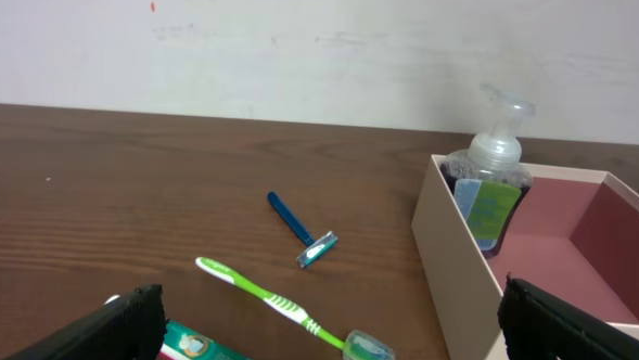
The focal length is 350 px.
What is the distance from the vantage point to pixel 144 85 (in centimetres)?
56.8

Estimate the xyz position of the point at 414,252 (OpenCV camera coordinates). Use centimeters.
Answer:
(9.8, 7.4, 36.2)

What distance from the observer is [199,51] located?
544 millimetres

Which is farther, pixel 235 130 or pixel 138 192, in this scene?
pixel 235 130

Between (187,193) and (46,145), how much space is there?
23.0 centimetres

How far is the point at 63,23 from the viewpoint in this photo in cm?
51.4

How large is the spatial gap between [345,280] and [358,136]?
320 millimetres

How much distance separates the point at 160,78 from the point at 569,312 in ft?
2.00

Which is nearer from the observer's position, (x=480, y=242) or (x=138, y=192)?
(x=480, y=242)

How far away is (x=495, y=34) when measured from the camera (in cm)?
55.0

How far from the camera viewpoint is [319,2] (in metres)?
0.51

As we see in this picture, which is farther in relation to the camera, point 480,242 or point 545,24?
point 545,24

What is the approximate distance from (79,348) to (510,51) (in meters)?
0.66

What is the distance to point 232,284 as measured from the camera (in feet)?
1.00

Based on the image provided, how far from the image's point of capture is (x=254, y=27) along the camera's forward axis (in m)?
0.53

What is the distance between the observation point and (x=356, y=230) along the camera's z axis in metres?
0.38

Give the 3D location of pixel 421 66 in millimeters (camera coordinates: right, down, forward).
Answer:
(168, -187, 573)
